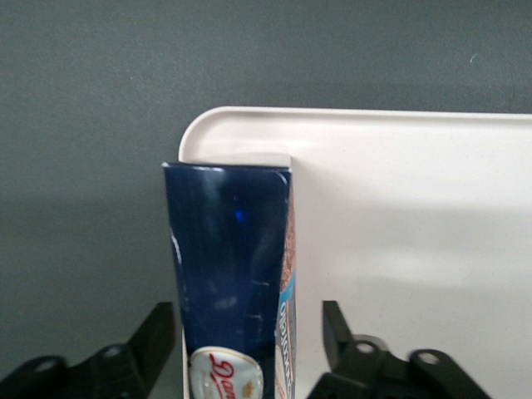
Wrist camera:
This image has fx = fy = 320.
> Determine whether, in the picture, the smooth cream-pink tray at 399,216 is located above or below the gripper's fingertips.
In the picture, the smooth cream-pink tray at 399,216 is above the gripper's fingertips.
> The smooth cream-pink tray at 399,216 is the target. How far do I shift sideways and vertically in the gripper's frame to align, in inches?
Move the gripper 3.4 in to the right and 1.6 in up.
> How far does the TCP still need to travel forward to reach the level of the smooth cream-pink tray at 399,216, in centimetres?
Looks like 2.6 cm.
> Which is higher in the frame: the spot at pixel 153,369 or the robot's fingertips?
The robot's fingertips are higher in the frame.
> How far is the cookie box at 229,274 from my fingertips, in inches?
It's 2.1 in.
